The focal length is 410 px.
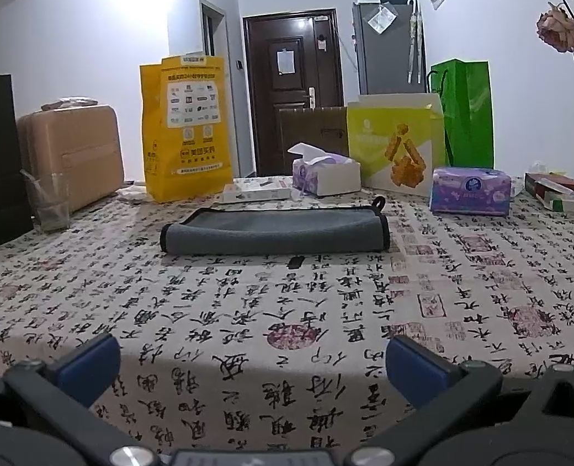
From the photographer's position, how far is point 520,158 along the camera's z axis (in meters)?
1.318

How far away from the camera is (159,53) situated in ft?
9.597

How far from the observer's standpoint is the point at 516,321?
12.45 inches

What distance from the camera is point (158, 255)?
1.772 ft

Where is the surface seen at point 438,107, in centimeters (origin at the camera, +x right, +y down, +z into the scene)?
(29.3, -24.0, 72.4)

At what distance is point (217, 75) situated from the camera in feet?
2.767

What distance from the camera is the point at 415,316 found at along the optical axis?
1.134 ft

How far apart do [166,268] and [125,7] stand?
3.235 m

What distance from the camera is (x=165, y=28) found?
2861mm

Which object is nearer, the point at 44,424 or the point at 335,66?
the point at 44,424

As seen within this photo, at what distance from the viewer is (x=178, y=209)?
0.783 m

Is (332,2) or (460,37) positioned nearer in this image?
(460,37)

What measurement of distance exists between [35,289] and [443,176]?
2.024 ft

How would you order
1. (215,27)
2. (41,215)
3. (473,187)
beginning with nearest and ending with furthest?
(473,187), (41,215), (215,27)

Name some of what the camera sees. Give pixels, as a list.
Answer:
- folded towel (275,233)

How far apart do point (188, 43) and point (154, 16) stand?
0.529 m

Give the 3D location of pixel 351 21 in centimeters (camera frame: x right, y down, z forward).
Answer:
(84.7, -263.5, 460.7)

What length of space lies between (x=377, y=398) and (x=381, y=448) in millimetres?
234
